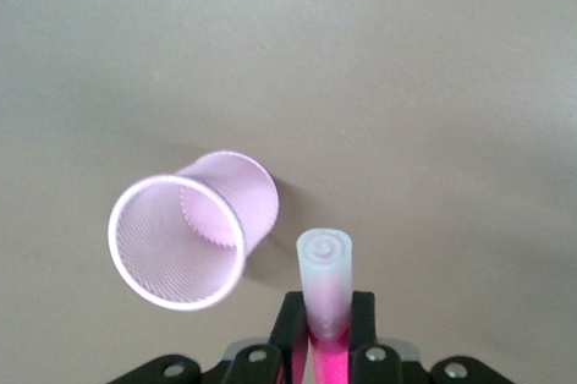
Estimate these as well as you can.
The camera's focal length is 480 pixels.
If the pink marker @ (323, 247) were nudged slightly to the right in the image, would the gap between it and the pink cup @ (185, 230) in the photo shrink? no
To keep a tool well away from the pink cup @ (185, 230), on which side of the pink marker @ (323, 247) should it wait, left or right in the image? right
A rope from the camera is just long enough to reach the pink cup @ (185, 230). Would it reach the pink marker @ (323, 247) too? yes
